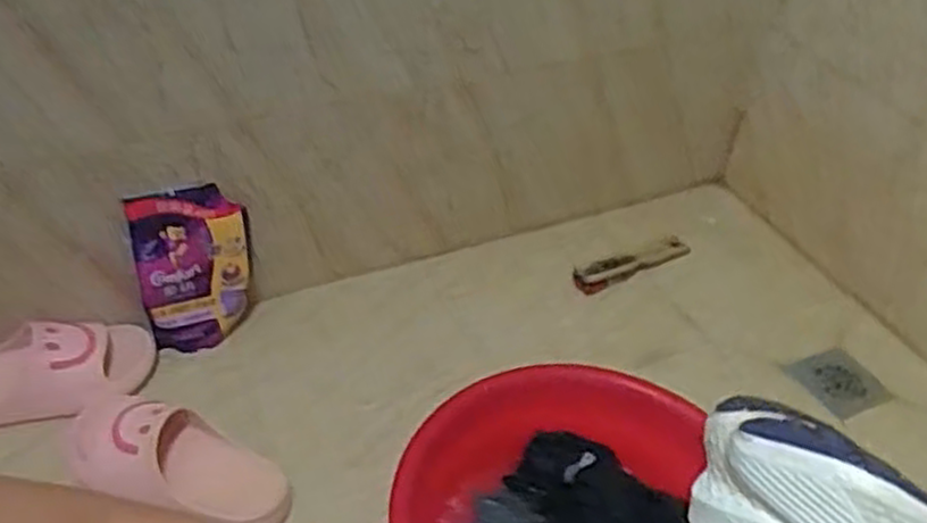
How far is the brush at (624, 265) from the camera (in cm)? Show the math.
Opposite edges: (574, 285), (684, 242)
Real size parallel to the image plane ~ 17.3 cm
Size in pixels = sqrt((684 - 574)**2 + (285 - 242)**2) = 118 px
Focal length ~ 860 px
Distance = focal length * real size / size in pixels = 860 * 17.3 / 118 = 126.1 cm
